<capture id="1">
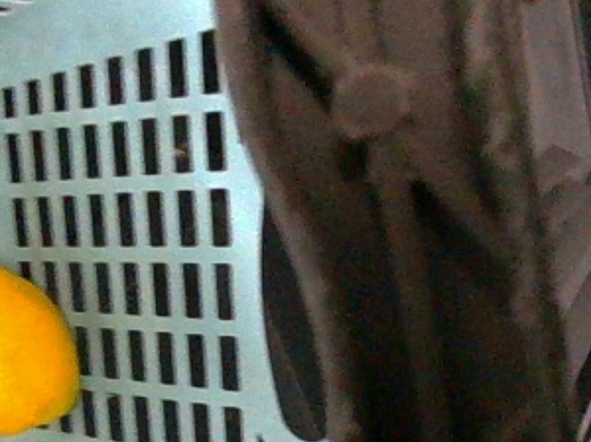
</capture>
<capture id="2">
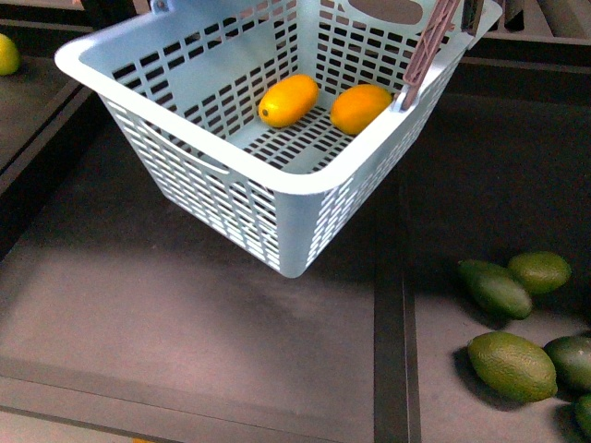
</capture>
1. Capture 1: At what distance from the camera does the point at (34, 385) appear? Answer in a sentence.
The camera sees the point at (34, 385) at a depth of 287 millimeters.
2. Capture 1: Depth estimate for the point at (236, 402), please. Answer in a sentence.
The camera's distance to the point at (236, 402) comes out to 272 millimeters.
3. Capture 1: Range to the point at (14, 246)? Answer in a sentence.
Relative to the camera, the point at (14, 246) sits at a depth of 322 millimeters.
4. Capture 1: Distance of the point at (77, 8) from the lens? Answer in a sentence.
The range from the camera to the point at (77, 8) is 287 millimeters.
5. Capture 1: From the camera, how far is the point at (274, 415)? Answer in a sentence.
The point at (274, 415) has a depth from the camera of 265 millimeters.
